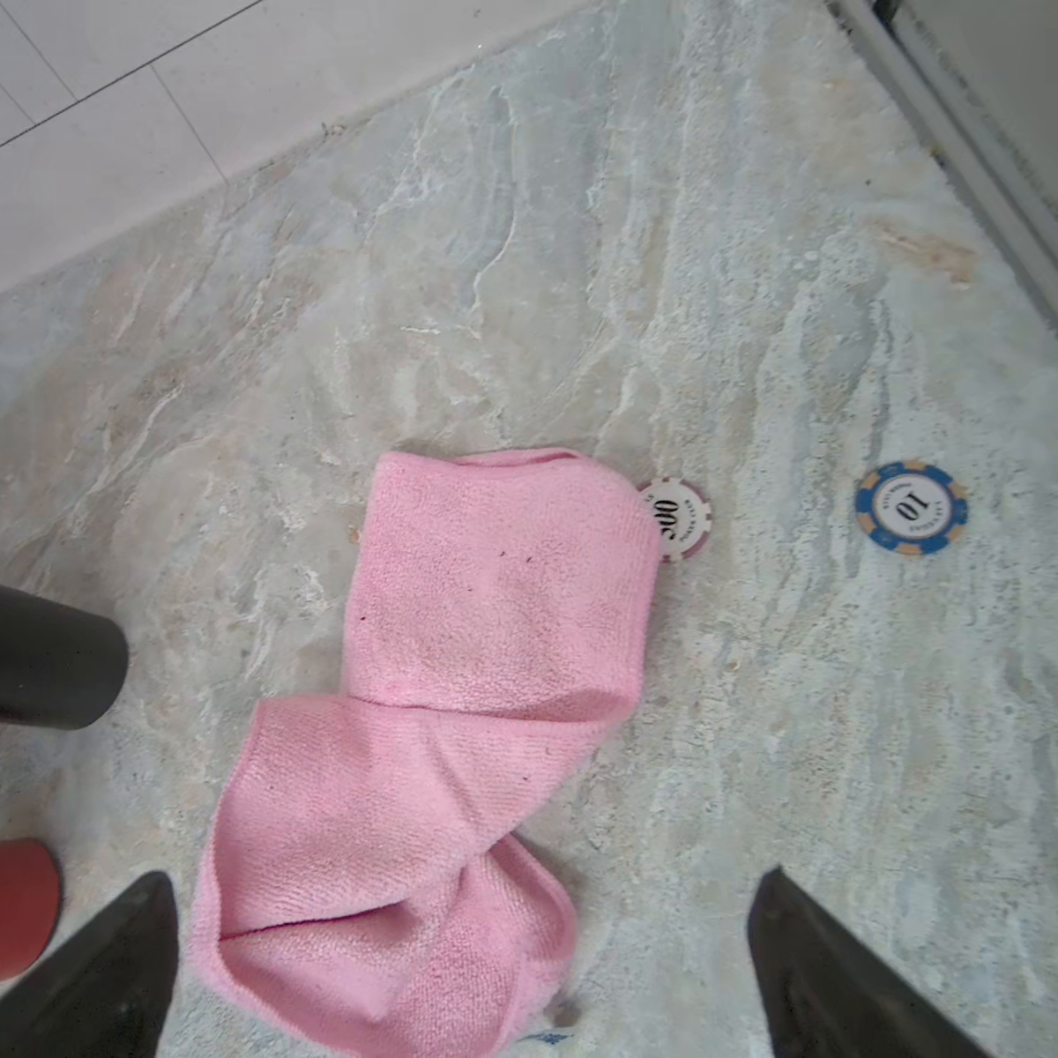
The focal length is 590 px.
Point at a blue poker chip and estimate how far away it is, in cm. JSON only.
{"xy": [912, 504], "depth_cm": 26.1}
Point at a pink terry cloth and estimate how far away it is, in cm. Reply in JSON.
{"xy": [383, 923], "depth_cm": 26.9}
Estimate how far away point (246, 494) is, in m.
0.38
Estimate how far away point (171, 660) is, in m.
0.36
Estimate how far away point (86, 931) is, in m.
0.08
